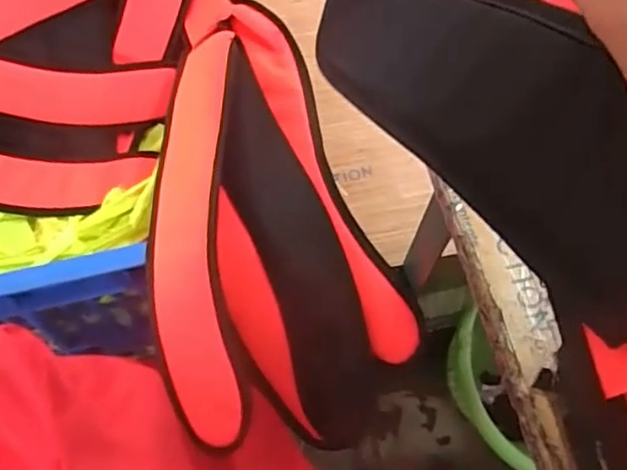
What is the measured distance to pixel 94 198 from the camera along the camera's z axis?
746mm

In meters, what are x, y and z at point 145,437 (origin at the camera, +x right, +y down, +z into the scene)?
(-0.137, 0.165, 0.536)

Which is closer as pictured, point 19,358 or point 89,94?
point 19,358

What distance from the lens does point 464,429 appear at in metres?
0.988

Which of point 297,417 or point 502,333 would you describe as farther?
point 297,417

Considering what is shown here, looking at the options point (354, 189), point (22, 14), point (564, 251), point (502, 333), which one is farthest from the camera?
point (22, 14)

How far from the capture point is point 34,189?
75.1 centimetres

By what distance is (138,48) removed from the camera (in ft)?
2.576

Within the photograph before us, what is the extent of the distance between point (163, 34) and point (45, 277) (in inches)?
13.05

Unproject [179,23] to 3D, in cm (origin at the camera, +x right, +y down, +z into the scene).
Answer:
(-16.0, -25.2, 77.8)

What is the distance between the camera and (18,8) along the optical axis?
2.470 ft

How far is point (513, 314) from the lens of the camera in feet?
1.079

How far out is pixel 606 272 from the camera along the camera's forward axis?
0.225 metres

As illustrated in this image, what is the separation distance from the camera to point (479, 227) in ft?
1.150

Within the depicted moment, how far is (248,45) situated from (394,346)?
1.191 ft

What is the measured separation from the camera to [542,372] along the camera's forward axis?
314 mm

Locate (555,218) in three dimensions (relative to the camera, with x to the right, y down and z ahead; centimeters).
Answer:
(8.8, -0.6, 23.6)

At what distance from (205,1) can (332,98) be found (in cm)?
21.3

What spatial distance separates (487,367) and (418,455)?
0.553ft

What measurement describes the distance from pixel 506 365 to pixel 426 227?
231 mm

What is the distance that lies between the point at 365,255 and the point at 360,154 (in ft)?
0.444

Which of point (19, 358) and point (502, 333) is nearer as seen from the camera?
point (502, 333)

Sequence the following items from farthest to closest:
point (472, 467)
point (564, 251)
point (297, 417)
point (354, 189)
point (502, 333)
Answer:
1. point (472, 467)
2. point (354, 189)
3. point (297, 417)
4. point (502, 333)
5. point (564, 251)
